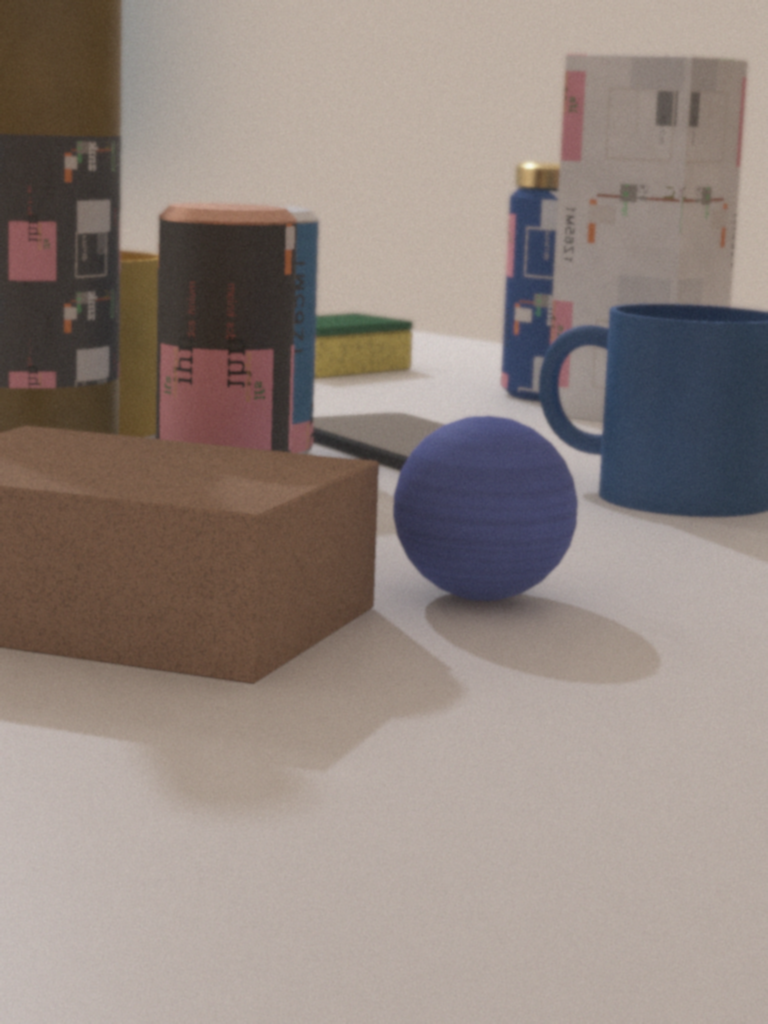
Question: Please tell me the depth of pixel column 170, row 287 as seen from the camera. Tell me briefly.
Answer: Roughly 74.9 cm from the viewpoint.

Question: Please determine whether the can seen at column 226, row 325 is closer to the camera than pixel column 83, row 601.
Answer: No.

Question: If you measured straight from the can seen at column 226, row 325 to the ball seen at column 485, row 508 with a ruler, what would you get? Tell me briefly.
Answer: roughly 13.1 cm

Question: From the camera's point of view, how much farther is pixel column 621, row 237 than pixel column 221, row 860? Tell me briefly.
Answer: Close to 63.9 cm.

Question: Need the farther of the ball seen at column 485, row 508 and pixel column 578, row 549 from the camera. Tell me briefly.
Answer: My answer is pixel column 578, row 549.

